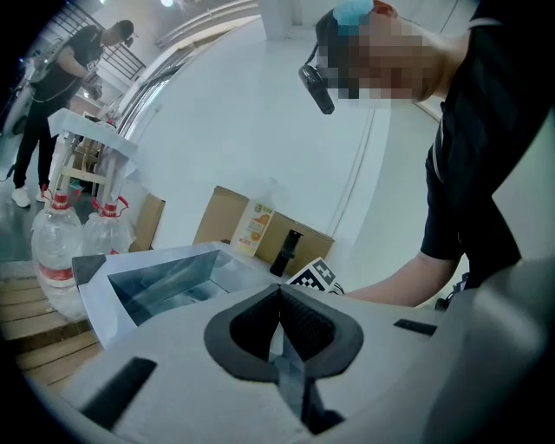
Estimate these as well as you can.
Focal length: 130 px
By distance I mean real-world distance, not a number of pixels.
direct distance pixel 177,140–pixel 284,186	90.5 cm.
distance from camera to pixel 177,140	73.8 cm.
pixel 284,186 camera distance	58.7 cm.
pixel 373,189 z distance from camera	50.0 cm.
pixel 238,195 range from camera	60.0 cm.
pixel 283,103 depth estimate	63.0 cm.
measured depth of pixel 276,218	55.2 cm.
